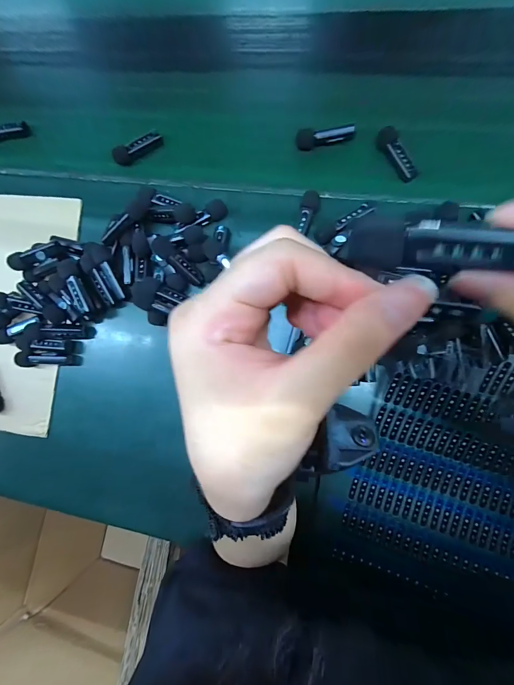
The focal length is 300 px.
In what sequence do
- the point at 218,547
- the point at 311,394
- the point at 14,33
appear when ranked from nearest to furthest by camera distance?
1. the point at 311,394
2. the point at 218,547
3. the point at 14,33

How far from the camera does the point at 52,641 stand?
62.5 centimetres

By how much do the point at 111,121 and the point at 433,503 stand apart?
111.1 cm

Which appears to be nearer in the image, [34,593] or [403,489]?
[403,489]

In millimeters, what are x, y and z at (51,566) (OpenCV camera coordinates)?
(-442, 483, 652)

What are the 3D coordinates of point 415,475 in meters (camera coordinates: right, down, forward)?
(0.158, 0.133, 0.302)

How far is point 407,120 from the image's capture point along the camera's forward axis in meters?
0.783

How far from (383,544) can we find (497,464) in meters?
0.135

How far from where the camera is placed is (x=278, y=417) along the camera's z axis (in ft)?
0.289

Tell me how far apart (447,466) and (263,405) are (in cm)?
29.7

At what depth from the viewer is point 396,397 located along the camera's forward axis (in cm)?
29.0

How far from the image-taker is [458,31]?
64.0 centimetres

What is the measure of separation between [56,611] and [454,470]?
2.806 ft

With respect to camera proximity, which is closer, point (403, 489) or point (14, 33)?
point (403, 489)

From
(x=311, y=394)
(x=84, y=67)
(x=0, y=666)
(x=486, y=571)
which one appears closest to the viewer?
(x=311, y=394)

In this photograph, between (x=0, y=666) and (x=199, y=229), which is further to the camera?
(x=0, y=666)

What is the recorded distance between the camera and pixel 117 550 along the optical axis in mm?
829

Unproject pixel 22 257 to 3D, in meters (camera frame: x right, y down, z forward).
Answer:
(-0.273, -0.099, 0.353)

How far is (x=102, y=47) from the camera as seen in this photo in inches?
29.64

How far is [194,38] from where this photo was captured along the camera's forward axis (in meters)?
0.816

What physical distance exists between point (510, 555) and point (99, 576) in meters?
0.901

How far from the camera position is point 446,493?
0.299 metres

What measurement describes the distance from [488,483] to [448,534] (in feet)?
0.206
